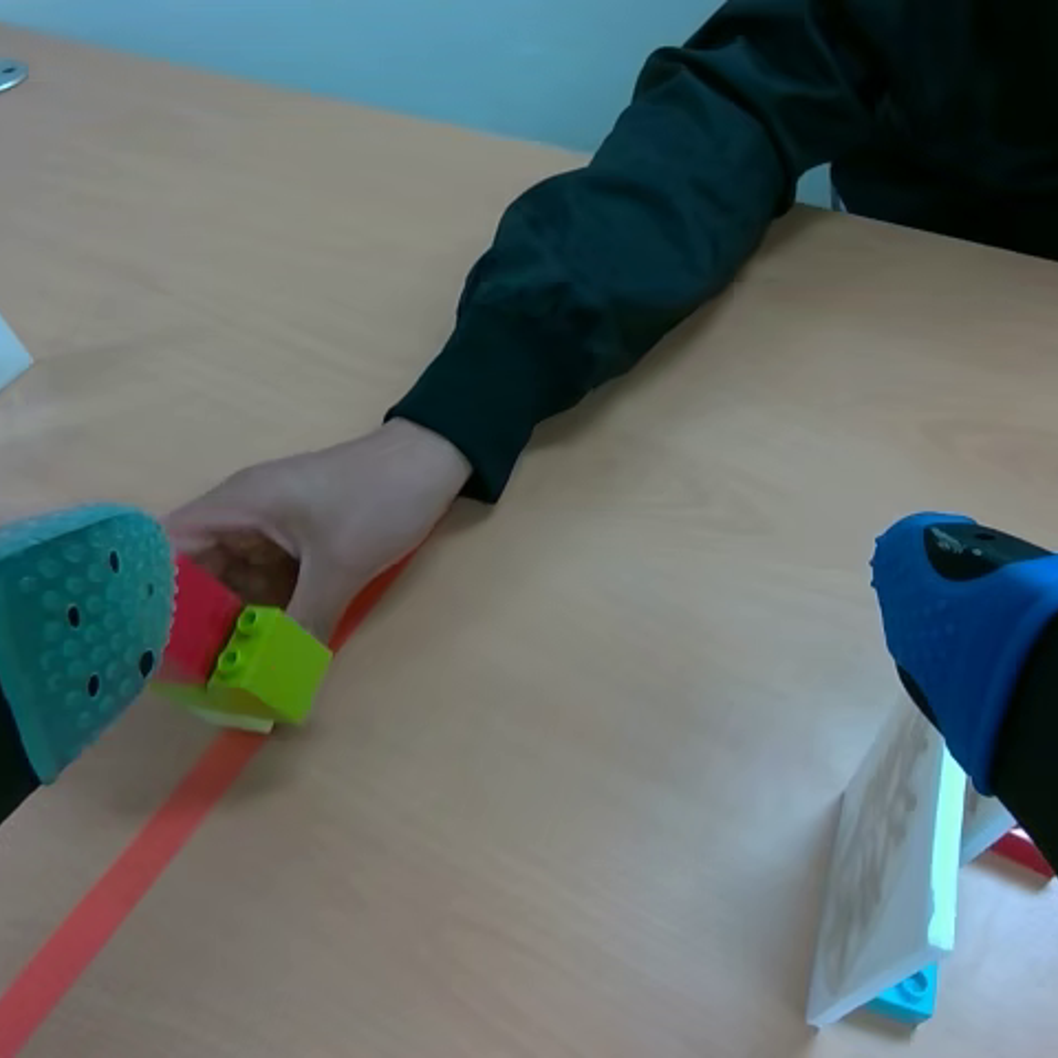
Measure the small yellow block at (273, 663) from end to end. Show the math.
Actual size ≈ 4.2 cm
Endpoints: (249, 715), (294, 621)
Size in the image = √((294 − 249)² + (715 − 621)²) = 104 px
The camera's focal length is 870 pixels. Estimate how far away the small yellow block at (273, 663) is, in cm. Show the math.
Distance from the camera = focal length × actual size ÷ size in the image = 870 × 4.2 ÷ 104 = 35.1 cm
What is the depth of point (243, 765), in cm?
37.1
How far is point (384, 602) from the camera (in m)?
0.421
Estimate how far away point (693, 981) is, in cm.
31.8
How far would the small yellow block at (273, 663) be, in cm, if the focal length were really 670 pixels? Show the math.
Distance from the camera = focal length × actual size ÷ size in the image = 670 × 4.2 ÷ 104 = 27.1 cm
